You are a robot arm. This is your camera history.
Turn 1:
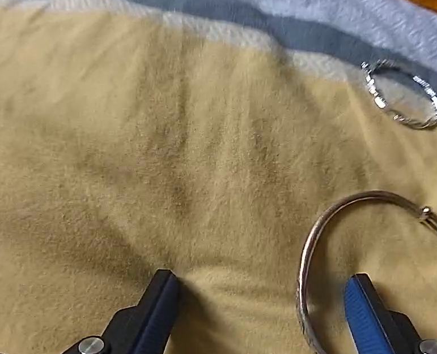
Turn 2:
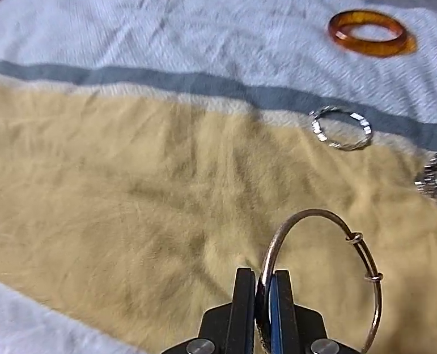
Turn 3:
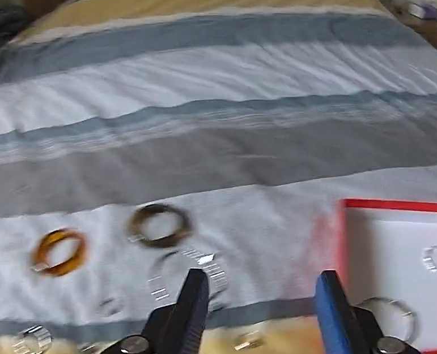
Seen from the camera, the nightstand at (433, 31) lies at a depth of 151.2 cm.
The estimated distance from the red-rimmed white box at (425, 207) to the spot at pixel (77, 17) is 140.3 cm.
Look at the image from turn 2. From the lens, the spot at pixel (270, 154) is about 21.1 cm away.
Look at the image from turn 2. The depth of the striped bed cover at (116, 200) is 20.5 cm.
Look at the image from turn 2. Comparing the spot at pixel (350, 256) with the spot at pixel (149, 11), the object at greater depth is the spot at pixel (149, 11).
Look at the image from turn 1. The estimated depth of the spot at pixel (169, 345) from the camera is 9.4 cm.
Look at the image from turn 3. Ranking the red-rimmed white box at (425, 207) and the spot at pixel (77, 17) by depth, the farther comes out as the spot at pixel (77, 17).
